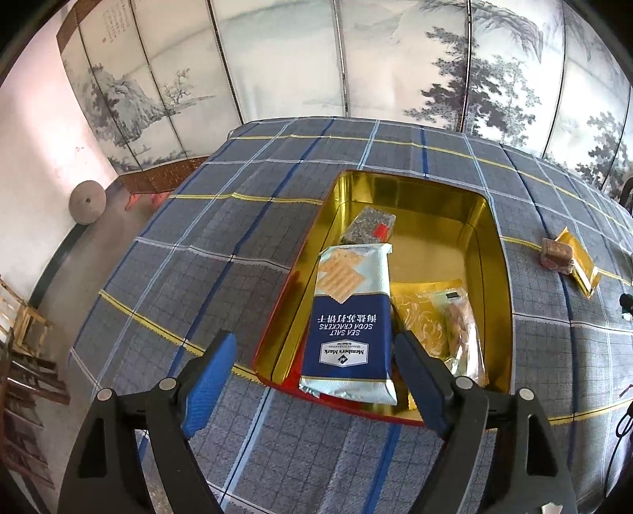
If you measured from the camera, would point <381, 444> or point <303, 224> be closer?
point <381, 444>
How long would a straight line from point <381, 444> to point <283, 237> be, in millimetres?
229
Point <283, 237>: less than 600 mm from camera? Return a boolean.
true
